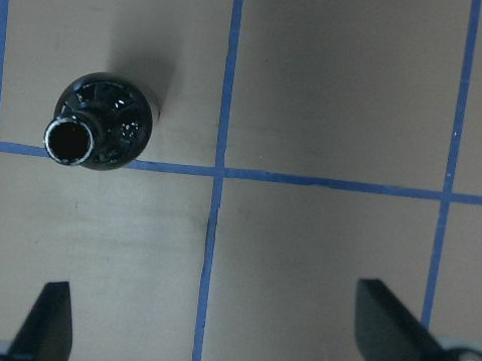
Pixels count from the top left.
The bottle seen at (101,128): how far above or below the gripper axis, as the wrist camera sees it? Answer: Moving 4.5 centimetres up aligns it.
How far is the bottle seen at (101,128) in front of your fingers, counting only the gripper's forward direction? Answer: Estimated 9.7 centimetres.
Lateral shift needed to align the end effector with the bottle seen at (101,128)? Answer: Something like 5.2 centimetres to the left.
